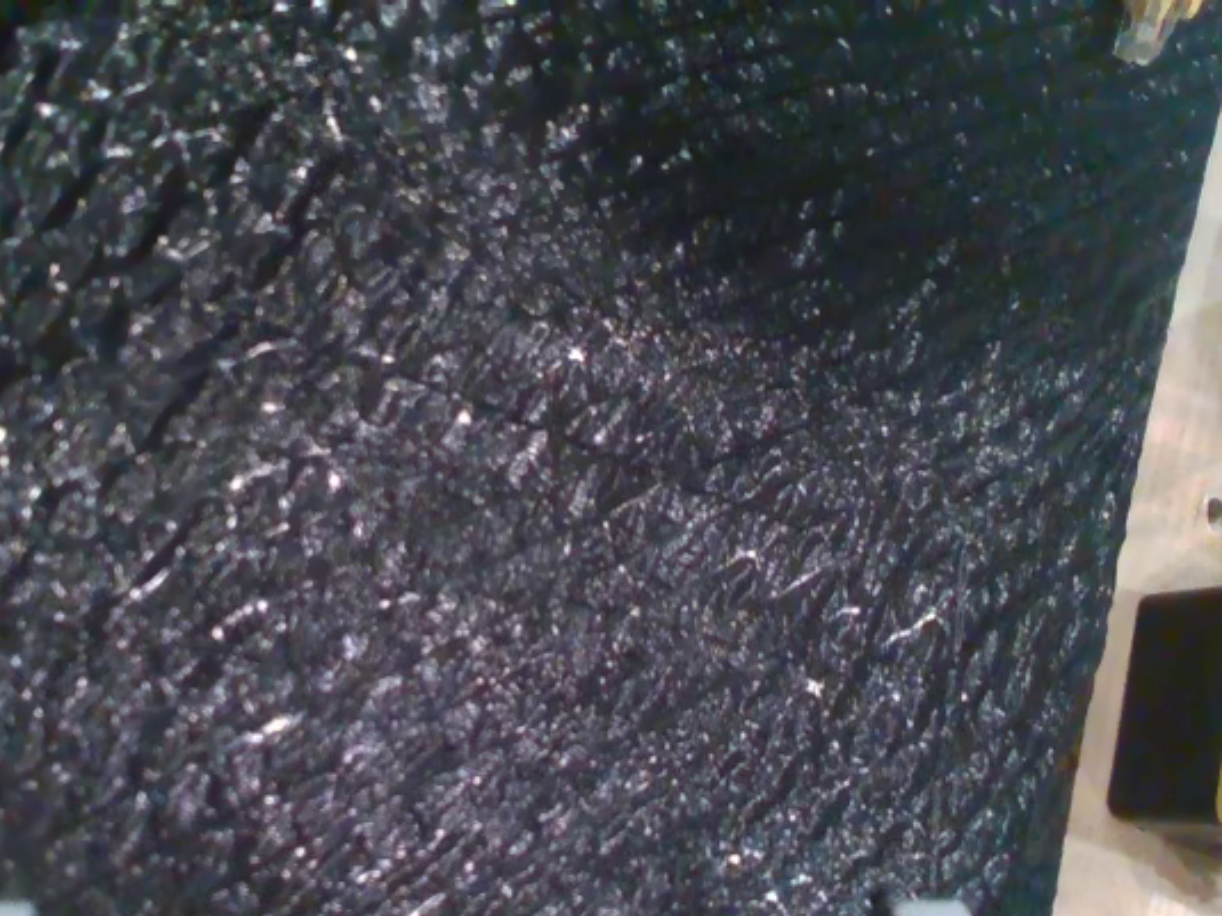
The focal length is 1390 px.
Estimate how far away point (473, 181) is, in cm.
24.1
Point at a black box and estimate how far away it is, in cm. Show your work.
Position in the image: (1166, 709)
Endpoints: (1164, 592), (1164, 832)
Span in the image = 832 − 592 = 240 px
Physical span ≈ 6.8 cm
Depth = focal length × physical span / span in the image = 1390 × 6.8 / 240 = 39.4 cm
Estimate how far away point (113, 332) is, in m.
0.207
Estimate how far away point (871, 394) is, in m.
0.276
